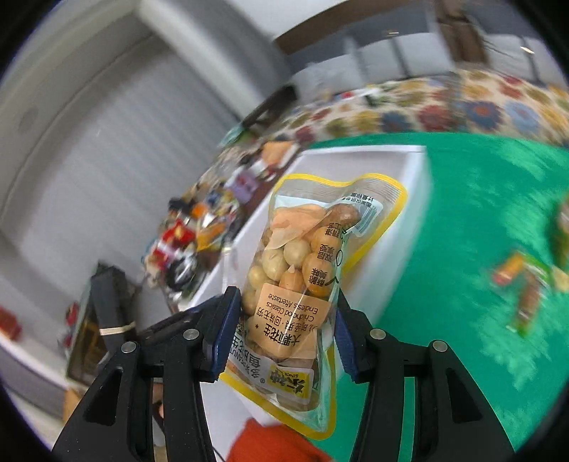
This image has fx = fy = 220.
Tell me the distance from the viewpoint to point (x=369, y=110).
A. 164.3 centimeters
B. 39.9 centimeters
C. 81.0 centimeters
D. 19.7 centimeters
C
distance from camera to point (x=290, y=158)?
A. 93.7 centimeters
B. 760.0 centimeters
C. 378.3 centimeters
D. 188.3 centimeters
A
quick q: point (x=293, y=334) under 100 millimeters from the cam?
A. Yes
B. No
A
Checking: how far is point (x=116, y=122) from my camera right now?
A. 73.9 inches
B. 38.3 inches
A
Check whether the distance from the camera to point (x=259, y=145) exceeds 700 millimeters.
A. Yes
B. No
A
